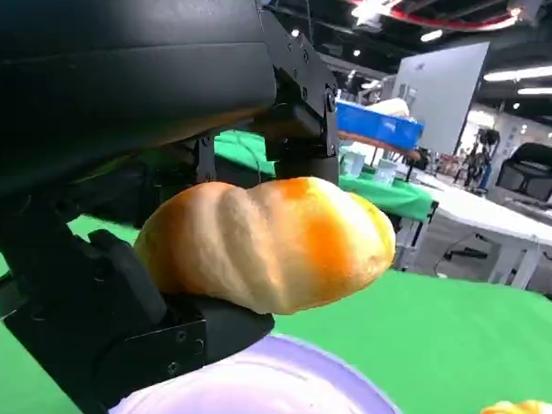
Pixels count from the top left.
Estimate the distance between the camera and the plate @ 261,386.
=> ~0.257 m.
Estimate the distance between the camera and the spot at pixel 490,229.
=> ~0.949 m.
Estimate the distance between the camera and the blue bin @ 378,123.
=> ~0.925 m.
Estimate the distance between the camera and the spot at pixel 421,59.
=> ~1.349 m.
